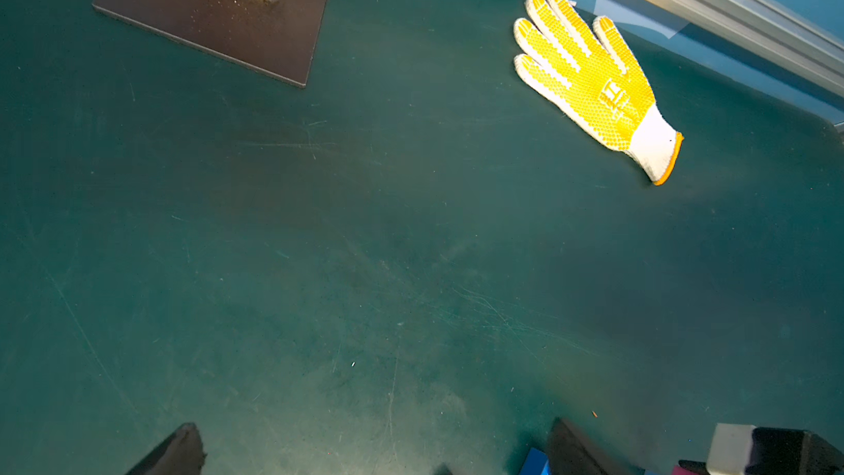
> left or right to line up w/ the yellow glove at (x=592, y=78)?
Right
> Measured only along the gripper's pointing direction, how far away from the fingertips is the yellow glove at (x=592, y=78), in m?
Roughly 0.322m
